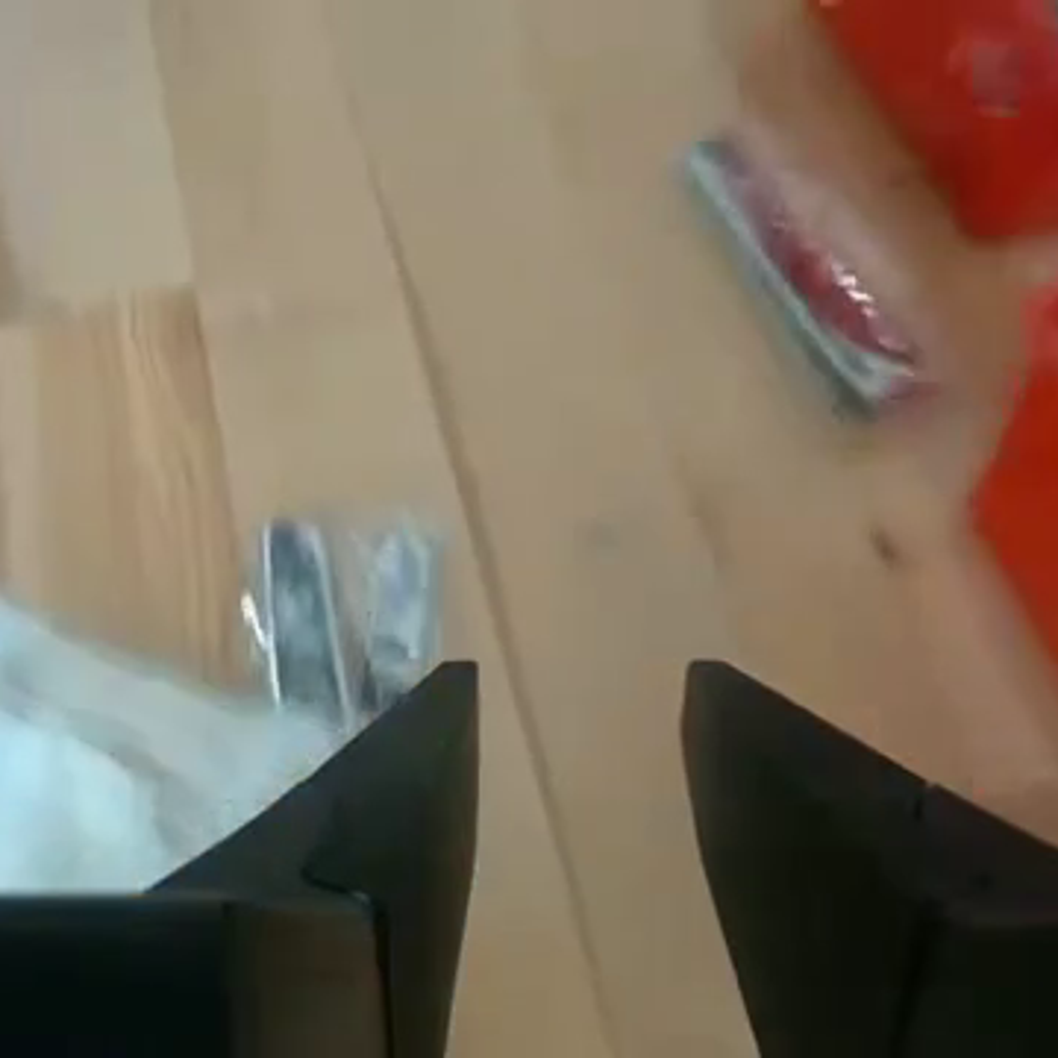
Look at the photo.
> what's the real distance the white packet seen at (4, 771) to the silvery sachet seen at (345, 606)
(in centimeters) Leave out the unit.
6.4
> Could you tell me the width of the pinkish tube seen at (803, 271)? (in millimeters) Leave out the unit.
17
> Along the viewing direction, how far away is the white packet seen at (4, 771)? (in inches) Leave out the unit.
6.3
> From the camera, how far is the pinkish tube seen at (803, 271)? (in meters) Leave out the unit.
0.203
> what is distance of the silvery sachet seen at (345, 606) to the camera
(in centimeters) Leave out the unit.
17.9
